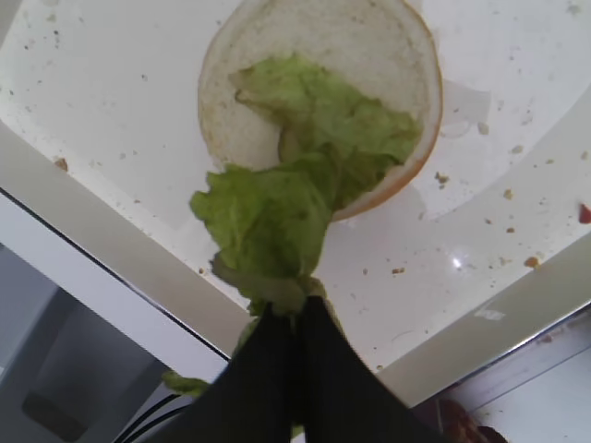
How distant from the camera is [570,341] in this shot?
0.694 ft

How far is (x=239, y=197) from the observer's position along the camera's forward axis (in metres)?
0.11

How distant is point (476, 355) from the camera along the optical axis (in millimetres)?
200

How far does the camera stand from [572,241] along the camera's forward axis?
18.9 centimetres

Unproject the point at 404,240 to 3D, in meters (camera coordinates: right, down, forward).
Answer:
(0.047, 0.015, 0.202)

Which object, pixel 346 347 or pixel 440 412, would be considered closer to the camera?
pixel 346 347

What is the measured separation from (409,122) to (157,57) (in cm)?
10.4

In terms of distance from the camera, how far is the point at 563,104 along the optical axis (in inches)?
6.58

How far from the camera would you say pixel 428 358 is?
0.716ft

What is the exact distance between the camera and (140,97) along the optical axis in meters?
0.19

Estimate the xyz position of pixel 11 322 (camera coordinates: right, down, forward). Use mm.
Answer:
(-261, 105, 414)

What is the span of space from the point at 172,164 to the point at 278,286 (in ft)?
0.38

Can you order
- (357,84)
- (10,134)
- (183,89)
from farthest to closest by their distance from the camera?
(10,134) → (183,89) → (357,84)

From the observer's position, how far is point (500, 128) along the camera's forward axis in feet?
0.57

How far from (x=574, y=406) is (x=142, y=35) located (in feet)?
0.87

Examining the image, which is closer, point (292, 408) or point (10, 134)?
point (292, 408)

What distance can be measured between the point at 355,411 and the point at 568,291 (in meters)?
0.15

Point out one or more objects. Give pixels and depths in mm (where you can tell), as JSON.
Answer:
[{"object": "silvery tray", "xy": [444, 240], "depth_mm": 199}, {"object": "light green lettuce", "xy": [296, 175]}]
